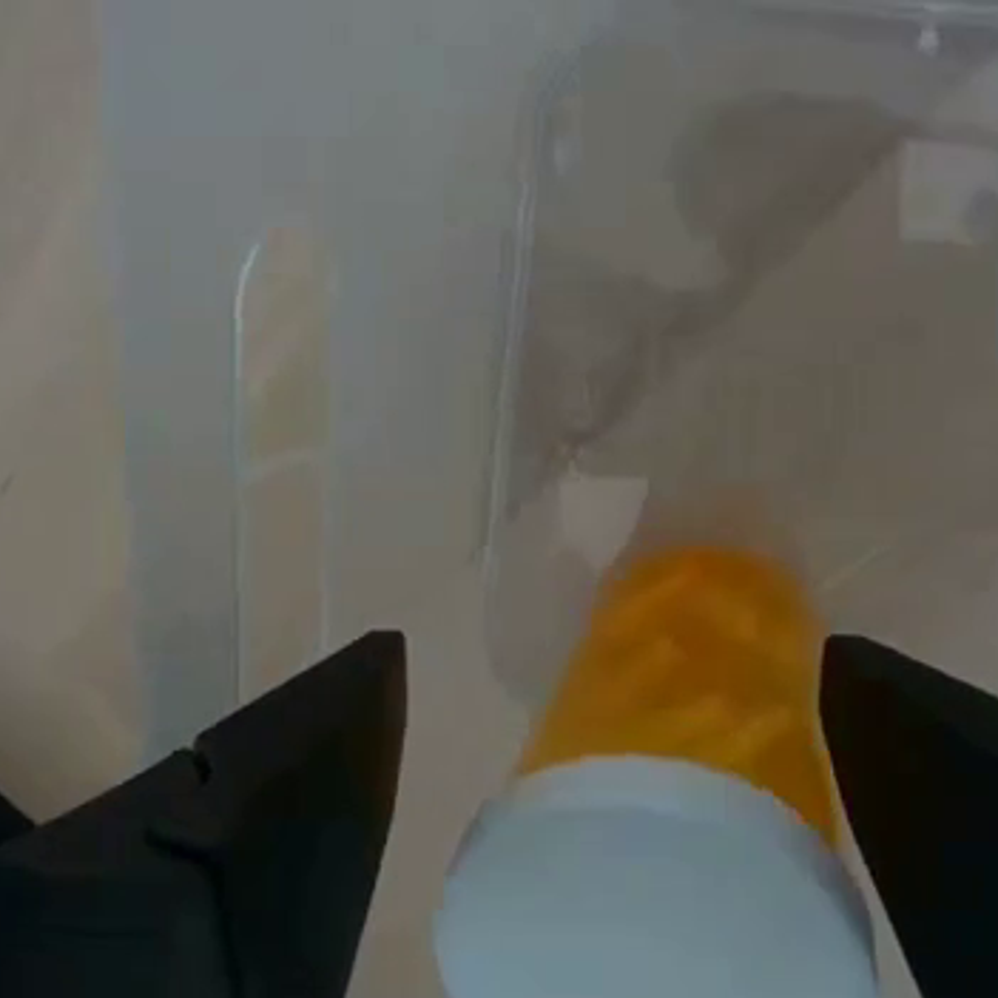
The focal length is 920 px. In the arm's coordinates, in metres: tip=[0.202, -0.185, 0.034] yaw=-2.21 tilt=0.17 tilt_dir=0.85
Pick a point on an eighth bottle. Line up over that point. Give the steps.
Eighth bottle: at (675, 769)
Going straight down, the gripper lands at: (625, 682)
Offset right in the image ≈ 0.007 m
Offset up in the image ≈ 0.001 m
Image right, in the arm's axes = (cos(yaw), sin(yaw)) = (cos(-2.21), sin(-2.21)) = (-0.597, -0.803)
Image up, in the arm's axes = (-sin(yaw), cos(yaw)) = (0.803, -0.597)
Move = offset right × image right + offset up × image up = 0.007 × (-0.597, -0.803) + 0.001 × (0.803, -0.597) = (-0.003, -0.006) m
New position = tip + move = (0.202, -0.185) + (-0.003, -0.006) = (0.199, -0.191) m
Length of the move = √((-0.003)² + (-0.006)²) = 0.007 m
Lined up before the move (within 0.02 m)? 0.007 < 0.02, so yes
